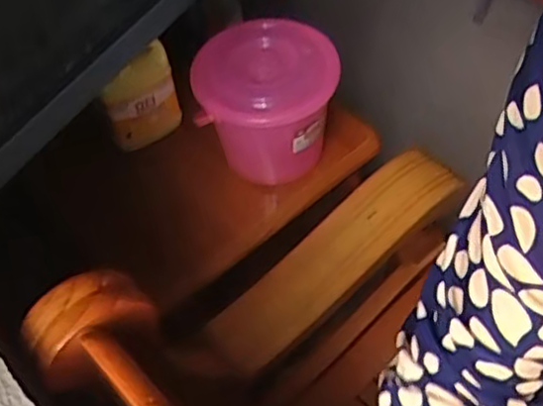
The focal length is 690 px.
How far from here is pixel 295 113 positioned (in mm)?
1164

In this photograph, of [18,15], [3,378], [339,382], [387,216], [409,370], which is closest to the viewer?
[409,370]

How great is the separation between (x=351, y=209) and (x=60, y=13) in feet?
1.995

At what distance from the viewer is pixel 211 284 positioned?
1.217m

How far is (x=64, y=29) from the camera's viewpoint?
0.745 metres

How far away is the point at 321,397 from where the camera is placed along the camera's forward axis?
4.170 ft

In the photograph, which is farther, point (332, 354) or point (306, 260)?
point (332, 354)

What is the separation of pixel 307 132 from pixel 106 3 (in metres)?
0.522

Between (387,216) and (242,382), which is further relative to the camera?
(387,216)

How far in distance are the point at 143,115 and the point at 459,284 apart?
1.040 meters

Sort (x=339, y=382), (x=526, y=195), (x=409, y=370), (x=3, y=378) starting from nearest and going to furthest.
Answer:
1. (x=526, y=195)
2. (x=409, y=370)
3. (x=3, y=378)
4. (x=339, y=382)

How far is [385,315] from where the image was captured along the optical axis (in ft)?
4.389

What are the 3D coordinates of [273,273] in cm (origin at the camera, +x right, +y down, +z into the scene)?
(0.4, 11.5, 112.3)

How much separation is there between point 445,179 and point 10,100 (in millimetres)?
801

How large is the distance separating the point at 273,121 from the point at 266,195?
0.173m

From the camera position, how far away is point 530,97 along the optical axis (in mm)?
260

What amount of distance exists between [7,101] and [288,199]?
717 millimetres

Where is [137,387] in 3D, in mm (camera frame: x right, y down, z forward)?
(-116, 160, 597)

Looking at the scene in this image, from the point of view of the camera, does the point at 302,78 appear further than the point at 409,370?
Yes

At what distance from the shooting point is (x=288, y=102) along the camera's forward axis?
1159 millimetres

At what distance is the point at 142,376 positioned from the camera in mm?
603

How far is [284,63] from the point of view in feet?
3.815

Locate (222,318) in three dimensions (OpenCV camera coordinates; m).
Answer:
(-0.078, 0.184, 1.100)
